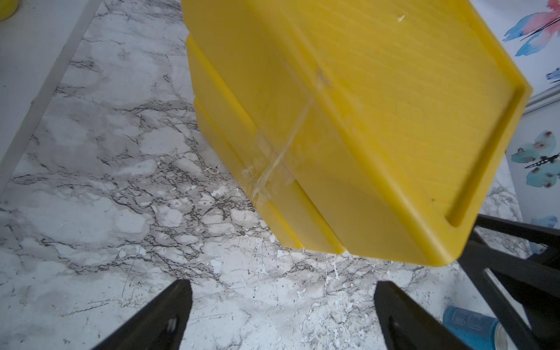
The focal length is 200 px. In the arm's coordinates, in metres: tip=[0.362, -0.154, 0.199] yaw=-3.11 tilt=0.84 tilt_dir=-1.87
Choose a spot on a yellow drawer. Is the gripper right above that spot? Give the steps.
Yellow drawer: pixel (364, 102)
Spot straight below the gripper: (233, 262)
Offset right in the picture ≈ 0.026 m
Offset up in the picture ≈ 0.078 m
Picture right, in the arm's axes = (cos(yaw), sin(yaw)) = (cos(-3.11), sin(-3.11)) = (-1.000, -0.032)
Picture up, in the arm's axes = (-sin(yaw), cos(yaw)) = (0.032, -1.000)
Move = offset right × picture right + offset up × picture up = 0.026 × (-1.000, -0.032) + 0.078 × (0.032, -1.000) = (-0.024, -0.079) m
New position = tip + move = (0.362, -0.154) + (-0.024, -0.079) = (0.338, -0.233) m
Distance to move = √((-0.024)² + (-0.079)²) = 0.083 m
Lined up (within 0.02 m)? 0.083 ≥ 0.02, so no
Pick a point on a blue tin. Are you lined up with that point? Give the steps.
Blue tin: pixel (479, 330)
Spot straight below the gripper: (233, 262)
Offset right in the picture ≈ 0.377 m
Offset up in the picture ≈ -0.098 m
Picture right, in the arm's axes = (cos(yaw), sin(yaw)) = (cos(-3.11), sin(-3.11)) = (-1.000, -0.032)
Picture up, in the arm's axes = (-sin(yaw), cos(yaw)) = (0.032, -1.000)
Move = offset right × picture right + offset up × picture up = 0.377 × (-1.000, -0.032) + (-0.098) × (0.032, -1.000) = (-0.380, 0.086) m
New position = tip + move = (0.362, -0.154) + (-0.380, 0.086) = (-0.018, -0.068) m
Distance to move = √((-0.380)² + 0.086²) = 0.390 m
Lined up (within 0.02 m)? 0.390 ≥ 0.02, so no
